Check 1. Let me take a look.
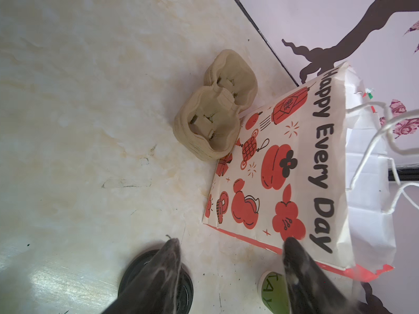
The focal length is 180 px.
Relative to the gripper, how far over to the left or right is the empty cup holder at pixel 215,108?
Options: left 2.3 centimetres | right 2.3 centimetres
left 2.3 centimetres
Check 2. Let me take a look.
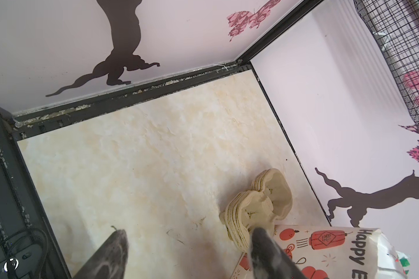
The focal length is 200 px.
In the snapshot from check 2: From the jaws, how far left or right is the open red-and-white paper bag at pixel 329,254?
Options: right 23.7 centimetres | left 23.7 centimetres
right 23.7 centimetres
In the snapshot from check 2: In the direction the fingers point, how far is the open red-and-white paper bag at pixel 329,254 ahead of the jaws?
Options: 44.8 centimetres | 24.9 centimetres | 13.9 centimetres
13.9 centimetres
